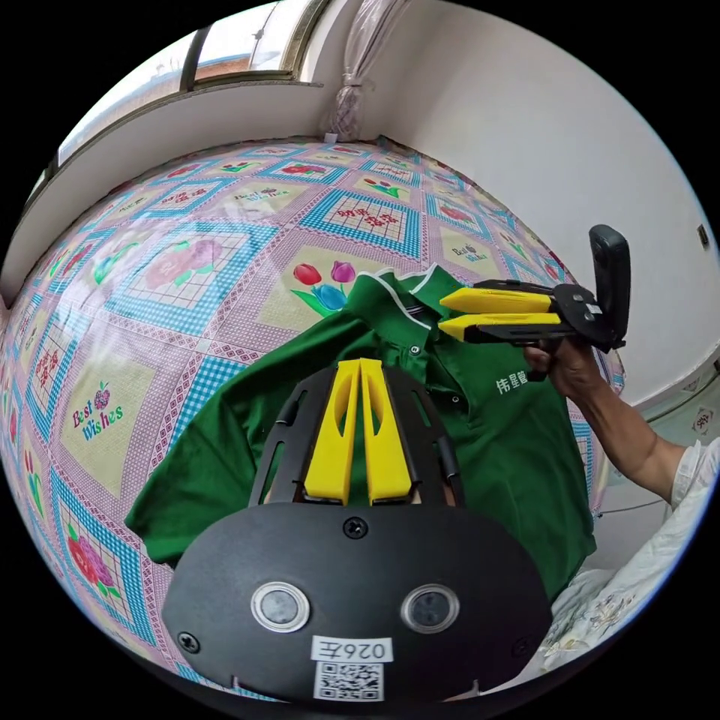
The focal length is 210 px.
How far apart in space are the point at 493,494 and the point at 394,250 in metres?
0.406

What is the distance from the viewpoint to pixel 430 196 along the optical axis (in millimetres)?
560

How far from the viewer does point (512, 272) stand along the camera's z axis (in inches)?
18.06

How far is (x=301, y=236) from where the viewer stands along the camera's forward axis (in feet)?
1.008

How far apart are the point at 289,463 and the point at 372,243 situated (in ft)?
1.231

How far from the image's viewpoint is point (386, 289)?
0.808ft

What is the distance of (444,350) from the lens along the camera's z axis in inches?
10.37

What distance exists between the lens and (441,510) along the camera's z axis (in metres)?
0.049

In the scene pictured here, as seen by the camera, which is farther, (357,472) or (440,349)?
(440,349)

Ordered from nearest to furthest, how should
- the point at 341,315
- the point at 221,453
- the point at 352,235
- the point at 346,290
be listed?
the point at 221,453, the point at 341,315, the point at 346,290, the point at 352,235

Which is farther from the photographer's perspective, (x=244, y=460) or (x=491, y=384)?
(x=491, y=384)

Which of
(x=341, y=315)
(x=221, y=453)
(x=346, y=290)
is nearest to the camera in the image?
(x=221, y=453)

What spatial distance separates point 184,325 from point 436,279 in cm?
36.4

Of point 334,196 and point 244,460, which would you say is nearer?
point 244,460

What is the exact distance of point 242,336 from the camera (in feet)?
0.705

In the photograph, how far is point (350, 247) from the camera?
321 millimetres

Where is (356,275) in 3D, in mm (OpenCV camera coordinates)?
(-10, -133, 294)

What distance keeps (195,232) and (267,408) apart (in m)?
0.366

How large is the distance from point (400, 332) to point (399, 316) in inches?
0.85

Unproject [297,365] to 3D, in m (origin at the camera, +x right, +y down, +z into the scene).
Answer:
(-0.066, -0.001, 0.204)

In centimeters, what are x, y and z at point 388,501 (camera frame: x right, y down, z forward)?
(0.8, 4.5, 6.1)

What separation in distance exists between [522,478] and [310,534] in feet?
1.003

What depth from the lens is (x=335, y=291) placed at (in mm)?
272
